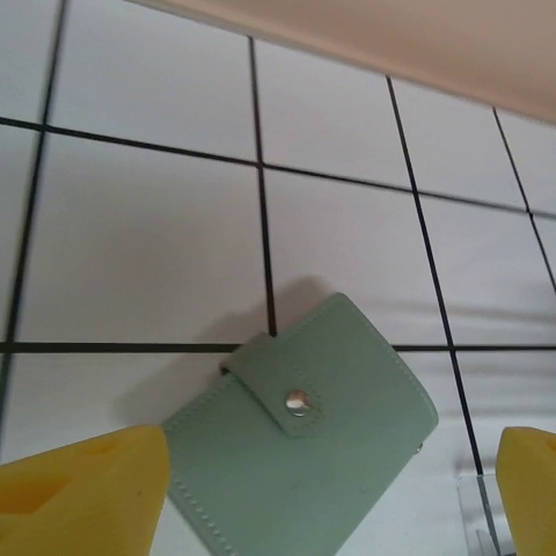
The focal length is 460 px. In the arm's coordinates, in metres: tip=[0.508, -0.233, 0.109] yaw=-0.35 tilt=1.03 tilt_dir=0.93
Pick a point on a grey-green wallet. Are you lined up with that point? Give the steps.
Grey-green wallet: pixel (286, 452)
Spot straight below the gripper: (224, 483)
Gap right in the picture: about 0.022 m
Gap up in the picture: about 0.011 m
Picture right, in the arm's axes = (cos(yaw), sin(yaw)) = (cos(-0.35), sin(-0.35)) = (0.939, -0.343)
Picture up, in the arm's axes = (-sin(yaw), cos(yaw)) = (0.343, 0.939)
Move = gap right * picture right + gap up * picture up = 0.022 * (0.939, -0.343) + 0.011 * (0.343, 0.939) = (0.024, 0.003) m
Goal = tip + move = (0.508, -0.233) + (0.024, 0.003) = (0.532, -0.230) m
Length of the move = sqrt(0.024^2 + 0.003^2) = 0.024 m
Lined up (within 0.02 m)? 0.024 >= 0.02, so no
